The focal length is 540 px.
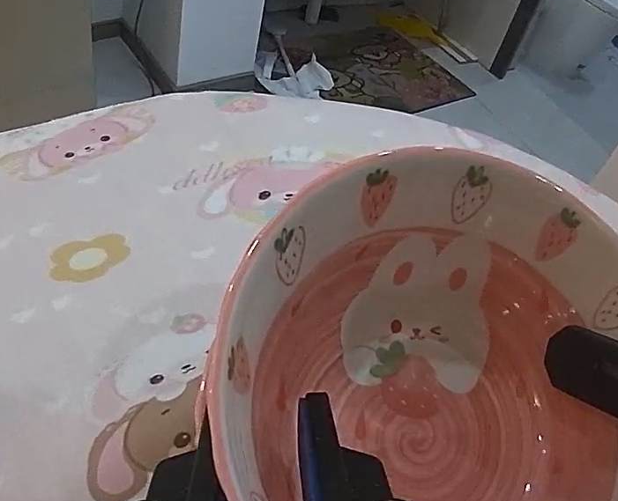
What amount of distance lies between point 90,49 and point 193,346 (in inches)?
41.70

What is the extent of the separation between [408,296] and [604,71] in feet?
9.38

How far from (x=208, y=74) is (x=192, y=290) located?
1.31 m

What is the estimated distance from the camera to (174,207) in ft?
0.81

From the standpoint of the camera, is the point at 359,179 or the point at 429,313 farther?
the point at 429,313

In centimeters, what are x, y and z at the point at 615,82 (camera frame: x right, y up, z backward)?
(157.8, 86.3, -236.0)

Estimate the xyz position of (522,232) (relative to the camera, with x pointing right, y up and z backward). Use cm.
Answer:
(5.9, 0.5, -14.2)

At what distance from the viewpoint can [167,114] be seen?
0.931 feet

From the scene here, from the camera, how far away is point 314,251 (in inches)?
5.01

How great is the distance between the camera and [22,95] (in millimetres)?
1025

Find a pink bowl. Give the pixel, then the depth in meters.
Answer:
(444, 381), 0.157 meters

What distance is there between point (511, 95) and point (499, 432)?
77.66 inches

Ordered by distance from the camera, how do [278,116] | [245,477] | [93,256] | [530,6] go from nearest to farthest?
[245,477] → [93,256] → [278,116] → [530,6]

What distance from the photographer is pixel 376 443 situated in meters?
0.14

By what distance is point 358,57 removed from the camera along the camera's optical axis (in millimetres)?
1773

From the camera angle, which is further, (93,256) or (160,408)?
(93,256)

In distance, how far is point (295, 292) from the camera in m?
0.13

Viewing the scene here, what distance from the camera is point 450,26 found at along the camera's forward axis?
199.5 centimetres
